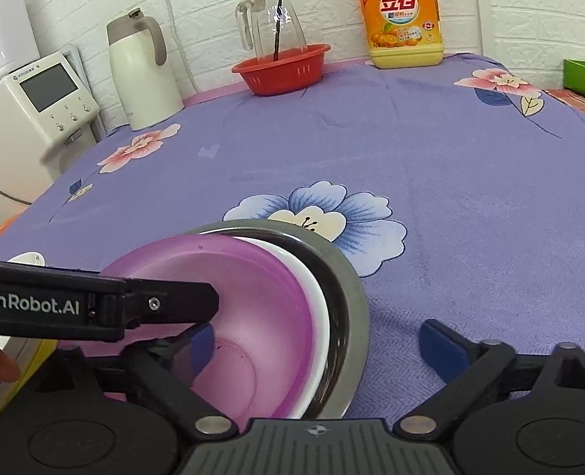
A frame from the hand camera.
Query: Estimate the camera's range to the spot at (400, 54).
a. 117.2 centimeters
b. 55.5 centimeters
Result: b.
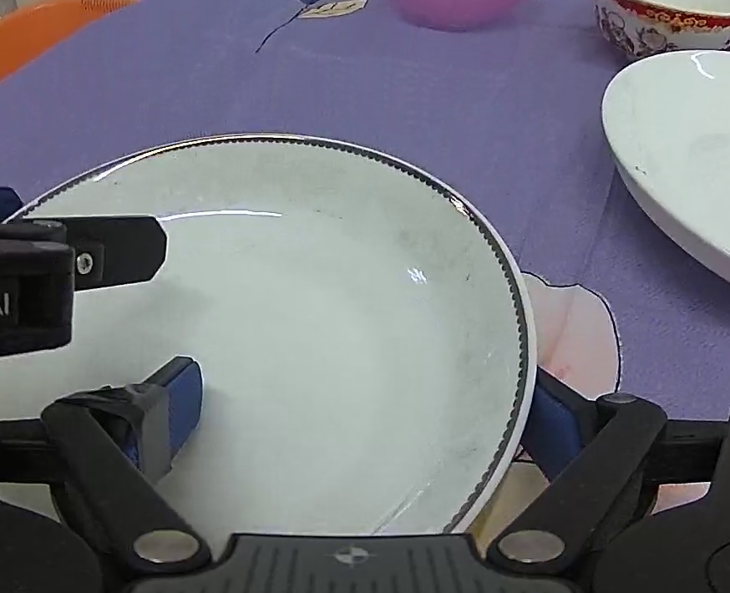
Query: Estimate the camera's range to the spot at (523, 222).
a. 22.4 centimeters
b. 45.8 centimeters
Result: a.
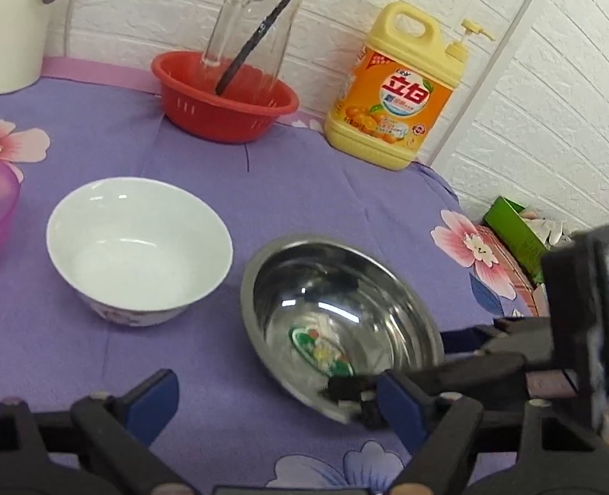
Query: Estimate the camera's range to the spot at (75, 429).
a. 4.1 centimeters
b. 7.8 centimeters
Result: b.
